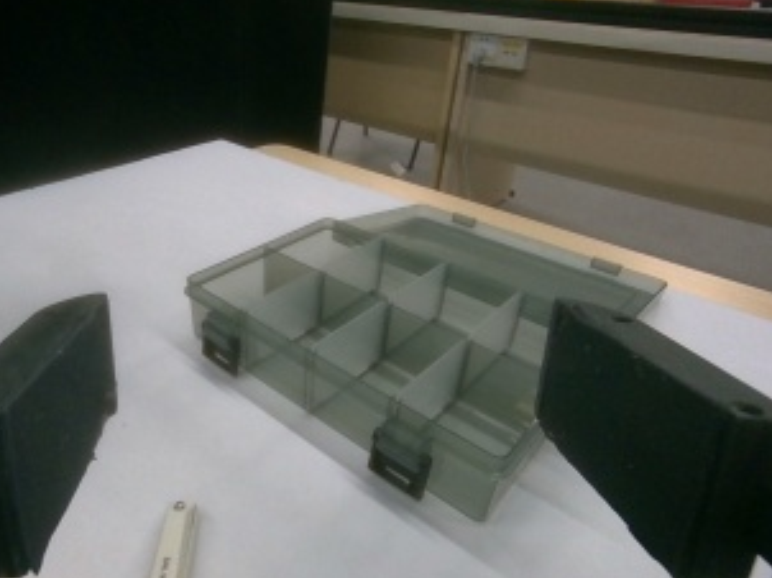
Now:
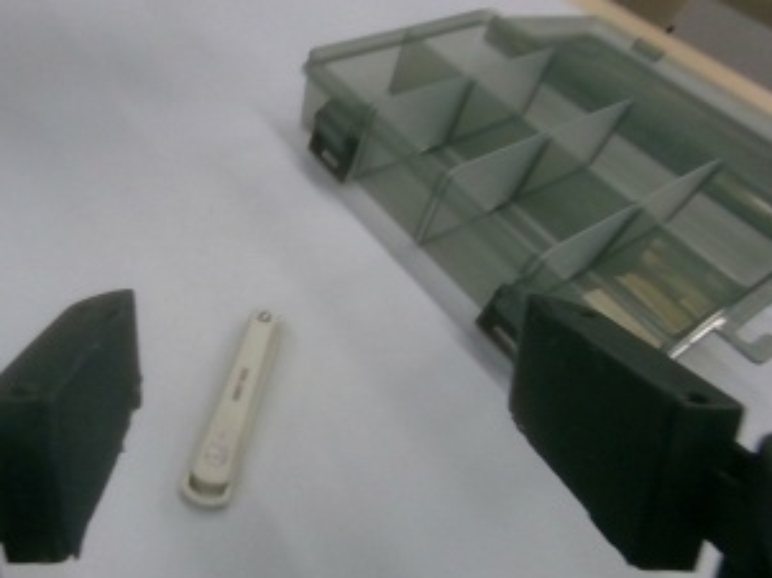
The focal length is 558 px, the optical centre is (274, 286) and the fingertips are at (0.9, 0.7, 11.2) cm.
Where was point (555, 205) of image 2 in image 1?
[421, 355]
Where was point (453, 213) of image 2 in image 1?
[328, 381]
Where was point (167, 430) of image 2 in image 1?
out of view
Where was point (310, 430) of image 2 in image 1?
out of view
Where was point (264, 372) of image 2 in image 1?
[186, 557]
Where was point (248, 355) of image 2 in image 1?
[168, 544]
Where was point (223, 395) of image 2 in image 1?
out of view
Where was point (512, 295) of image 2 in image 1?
[386, 436]
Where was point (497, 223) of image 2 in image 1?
[364, 381]
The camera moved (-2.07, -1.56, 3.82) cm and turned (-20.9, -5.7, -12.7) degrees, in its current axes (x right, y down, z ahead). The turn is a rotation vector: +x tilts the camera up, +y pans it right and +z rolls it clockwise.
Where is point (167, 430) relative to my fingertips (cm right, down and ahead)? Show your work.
Same point in image 1: out of view, so can't triangulate
Depth by eye ~ 18.5 cm
Right of the camera = (x - centre x) * depth / focal length = (167 - 274) * 18.5 / 558 = -3.5 cm
Down from the camera = (y - centre y) * depth / focal length = (430 - 286) * 18.5 / 558 = 4.8 cm
Offset = (right, down, depth) - fingertips = (-3.5, 4.8, 18.5) - (0.9, 0.7, 11.2) = (-4.4, 4.1, 7.3) cm
Between the fingers? no
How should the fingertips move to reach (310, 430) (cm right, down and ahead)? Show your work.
Same point in image 1: out of view, so can't triangulate
Depth by eye ~ 19.1 cm
Right of the camera = (x - centre x) * depth / focal length = (310 - 274) * 19.1 / 558 = 1.2 cm
Down from the camera = (y - centre y) * depth / focal length = (430 - 286) * 19.1 / 558 = 4.9 cm
Offset = (right, down, depth) - fingertips = (1.2, 4.9, 19.1) - (0.9, 0.7, 11.2) = (0.3, 4.2, 7.9) cm
Between the fingers? no
